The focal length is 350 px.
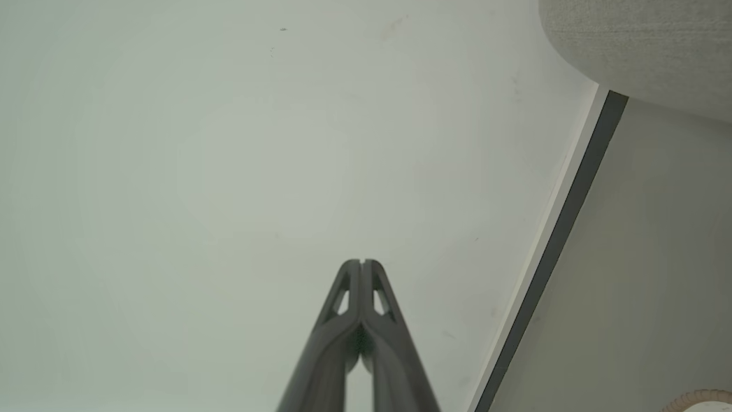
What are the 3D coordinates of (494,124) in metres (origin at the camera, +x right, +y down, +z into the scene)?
(0.222, -0.141, 0.611)

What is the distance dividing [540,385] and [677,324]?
1.216ft

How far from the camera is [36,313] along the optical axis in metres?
0.712

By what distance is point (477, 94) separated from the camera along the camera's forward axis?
1.934 ft

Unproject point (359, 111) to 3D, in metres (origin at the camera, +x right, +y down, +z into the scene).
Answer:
(-0.011, -0.155, 0.591)

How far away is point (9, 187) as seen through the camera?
0.595 metres

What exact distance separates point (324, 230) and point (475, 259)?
0.329m

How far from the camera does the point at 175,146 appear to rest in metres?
0.597

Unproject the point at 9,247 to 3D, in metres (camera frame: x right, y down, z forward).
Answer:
(-0.704, 0.078, 0.641)

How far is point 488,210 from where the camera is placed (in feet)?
2.231

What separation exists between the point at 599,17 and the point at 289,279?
644 millimetres

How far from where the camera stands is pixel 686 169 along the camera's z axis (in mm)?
489

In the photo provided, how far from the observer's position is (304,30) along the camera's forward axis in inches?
21.20

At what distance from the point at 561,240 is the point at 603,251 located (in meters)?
0.096

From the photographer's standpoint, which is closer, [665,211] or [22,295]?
[665,211]

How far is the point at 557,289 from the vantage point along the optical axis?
73.1 cm

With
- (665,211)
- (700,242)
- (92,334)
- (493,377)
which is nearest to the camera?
(700,242)

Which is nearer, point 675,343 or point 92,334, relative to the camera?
point 675,343

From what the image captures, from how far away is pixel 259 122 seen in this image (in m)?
0.590

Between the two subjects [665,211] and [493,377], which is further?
[493,377]

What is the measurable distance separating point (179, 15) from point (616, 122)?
73.3 centimetres

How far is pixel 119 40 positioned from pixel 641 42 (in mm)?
637

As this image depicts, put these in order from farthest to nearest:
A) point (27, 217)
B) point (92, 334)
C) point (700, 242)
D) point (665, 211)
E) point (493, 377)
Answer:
point (493, 377)
point (92, 334)
point (27, 217)
point (665, 211)
point (700, 242)
